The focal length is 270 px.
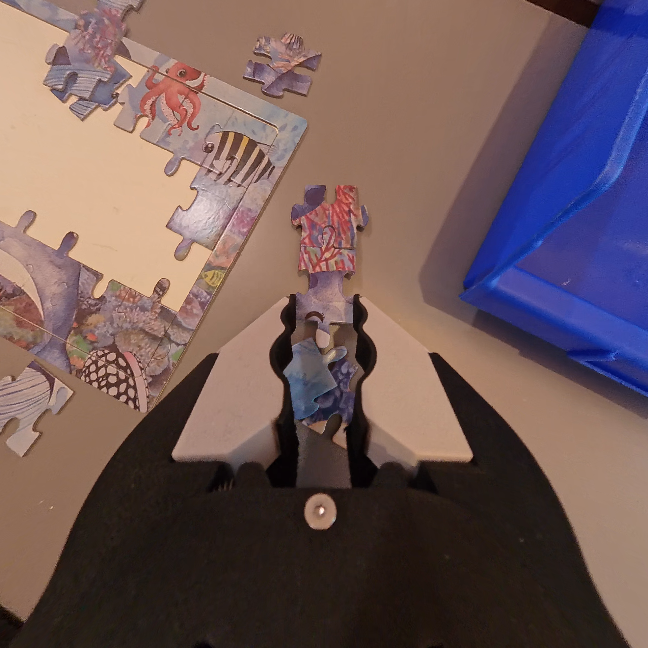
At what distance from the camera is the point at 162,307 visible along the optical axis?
0.172 metres

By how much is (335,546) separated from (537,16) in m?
0.327

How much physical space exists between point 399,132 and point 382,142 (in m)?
0.014

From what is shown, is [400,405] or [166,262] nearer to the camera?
[400,405]

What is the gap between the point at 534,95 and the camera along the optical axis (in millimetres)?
184

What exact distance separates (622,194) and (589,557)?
0.219 m

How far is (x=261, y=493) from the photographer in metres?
0.052

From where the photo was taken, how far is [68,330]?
171 mm

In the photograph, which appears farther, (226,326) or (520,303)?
(226,326)

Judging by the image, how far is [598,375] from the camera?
164mm

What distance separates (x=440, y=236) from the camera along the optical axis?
175 mm

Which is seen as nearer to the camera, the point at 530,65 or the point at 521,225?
the point at 521,225

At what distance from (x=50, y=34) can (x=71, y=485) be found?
307 millimetres

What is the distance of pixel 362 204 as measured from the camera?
0.178 meters

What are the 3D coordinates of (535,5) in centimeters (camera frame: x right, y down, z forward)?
(14.9, -22.4, 19.2)

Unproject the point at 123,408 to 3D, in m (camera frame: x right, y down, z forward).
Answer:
(-0.122, 0.051, 0.166)

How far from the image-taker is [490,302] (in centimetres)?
13.1

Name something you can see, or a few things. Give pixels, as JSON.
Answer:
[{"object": "blue bin", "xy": [575, 224]}]
